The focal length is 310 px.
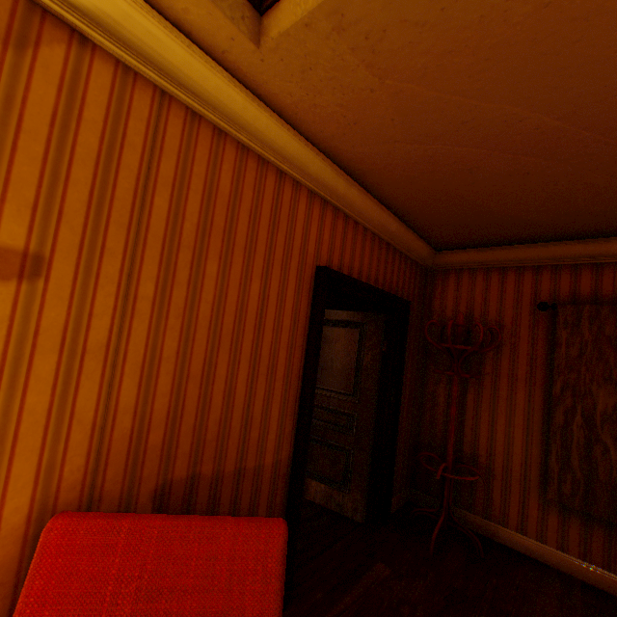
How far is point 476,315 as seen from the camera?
3.71 metres

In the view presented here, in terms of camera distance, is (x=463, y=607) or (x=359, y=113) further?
(x=463, y=607)

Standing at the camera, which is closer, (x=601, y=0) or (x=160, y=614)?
(x=160, y=614)

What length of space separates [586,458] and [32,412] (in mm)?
4112

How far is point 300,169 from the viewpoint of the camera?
2.13 meters

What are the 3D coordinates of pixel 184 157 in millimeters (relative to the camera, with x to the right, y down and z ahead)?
(-627, -763, 1561)

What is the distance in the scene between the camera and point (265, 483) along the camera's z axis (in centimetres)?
206

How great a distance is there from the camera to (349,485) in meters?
3.41

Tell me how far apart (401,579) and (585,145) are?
3393 millimetres

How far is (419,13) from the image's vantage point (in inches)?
47.7

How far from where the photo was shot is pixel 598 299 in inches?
119

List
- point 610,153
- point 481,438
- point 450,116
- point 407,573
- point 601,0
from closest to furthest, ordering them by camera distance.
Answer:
point 601,0 < point 450,116 < point 610,153 < point 407,573 < point 481,438

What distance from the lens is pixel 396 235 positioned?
10.8 ft

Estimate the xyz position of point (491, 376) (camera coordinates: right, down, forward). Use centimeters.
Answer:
(209, 78, 352)

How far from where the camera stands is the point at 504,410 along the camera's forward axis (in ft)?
11.1

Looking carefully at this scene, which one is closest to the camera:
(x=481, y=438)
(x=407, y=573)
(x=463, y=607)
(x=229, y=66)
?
(x=229, y=66)

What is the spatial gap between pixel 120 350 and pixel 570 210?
341 cm

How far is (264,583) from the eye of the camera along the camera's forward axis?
3.58 ft

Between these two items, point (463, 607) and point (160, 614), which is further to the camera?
point (463, 607)

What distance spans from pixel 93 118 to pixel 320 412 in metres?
3.33

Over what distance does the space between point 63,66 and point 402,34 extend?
1361 millimetres

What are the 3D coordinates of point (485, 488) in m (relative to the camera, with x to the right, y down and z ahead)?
(1.95, 1.98, 3.40)

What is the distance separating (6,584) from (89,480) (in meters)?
0.37
